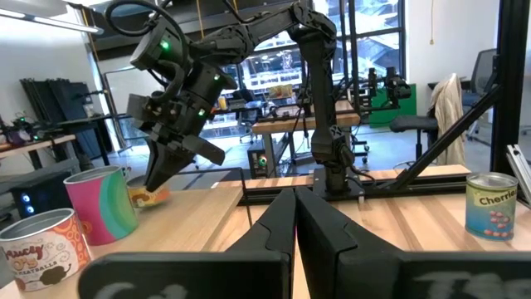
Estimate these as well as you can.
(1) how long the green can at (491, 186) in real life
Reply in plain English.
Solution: It's 4.4 in long.
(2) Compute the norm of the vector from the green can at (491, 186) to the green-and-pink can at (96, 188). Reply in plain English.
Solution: Straight line: 22.7 in.
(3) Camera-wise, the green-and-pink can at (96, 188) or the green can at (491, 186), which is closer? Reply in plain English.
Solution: The green-and-pink can is closer to the camera.
